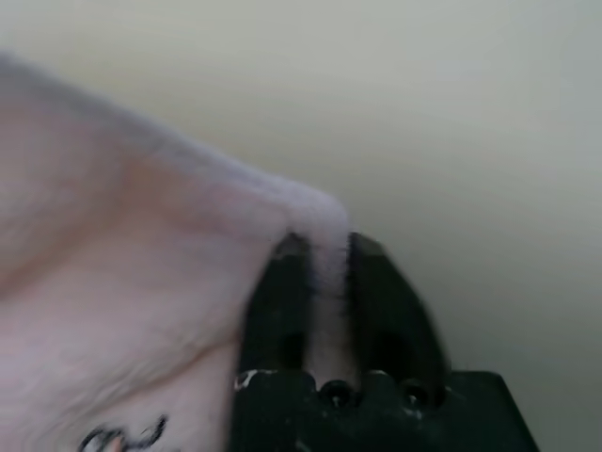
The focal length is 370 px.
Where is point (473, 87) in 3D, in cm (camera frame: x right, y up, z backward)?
(6.4, 5.2, -13.6)

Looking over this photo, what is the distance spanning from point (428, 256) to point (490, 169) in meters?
0.04

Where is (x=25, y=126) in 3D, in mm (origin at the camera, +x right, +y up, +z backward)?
(-89, 33, -121)

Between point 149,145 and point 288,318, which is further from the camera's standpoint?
point 149,145

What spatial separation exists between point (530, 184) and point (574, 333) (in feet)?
0.16

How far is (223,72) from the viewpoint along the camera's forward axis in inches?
5.56

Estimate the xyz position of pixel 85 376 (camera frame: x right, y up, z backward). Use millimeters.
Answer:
(-56, -39, -96)

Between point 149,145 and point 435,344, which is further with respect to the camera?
point 149,145

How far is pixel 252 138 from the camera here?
132mm

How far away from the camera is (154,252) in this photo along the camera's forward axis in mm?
111

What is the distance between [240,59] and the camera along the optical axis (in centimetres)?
14.3

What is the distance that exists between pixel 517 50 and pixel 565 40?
0.02 meters

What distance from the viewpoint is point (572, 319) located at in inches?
4.39

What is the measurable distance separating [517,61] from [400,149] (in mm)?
60

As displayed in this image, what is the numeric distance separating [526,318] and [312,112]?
97 millimetres

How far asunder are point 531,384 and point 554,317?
2.1cm

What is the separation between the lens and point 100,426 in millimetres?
95

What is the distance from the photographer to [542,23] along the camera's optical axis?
5.67 inches

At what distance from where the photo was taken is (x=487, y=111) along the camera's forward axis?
133 mm

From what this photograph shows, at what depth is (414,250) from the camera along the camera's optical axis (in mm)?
119

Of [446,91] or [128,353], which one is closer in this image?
[128,353]
